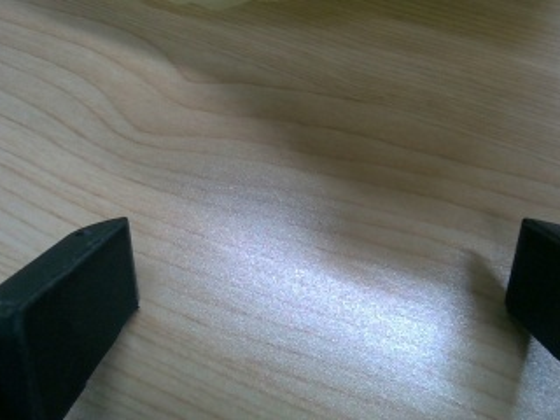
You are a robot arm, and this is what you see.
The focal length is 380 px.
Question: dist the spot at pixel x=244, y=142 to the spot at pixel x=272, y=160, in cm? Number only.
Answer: 1.1

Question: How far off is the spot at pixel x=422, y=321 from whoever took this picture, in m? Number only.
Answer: 0.095

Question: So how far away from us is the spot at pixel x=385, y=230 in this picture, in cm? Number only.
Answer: 10.6

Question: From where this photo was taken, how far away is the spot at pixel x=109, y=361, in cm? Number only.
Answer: 9.2

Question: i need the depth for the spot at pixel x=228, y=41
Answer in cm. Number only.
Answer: 13.9

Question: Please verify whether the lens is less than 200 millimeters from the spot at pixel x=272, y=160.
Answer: yes

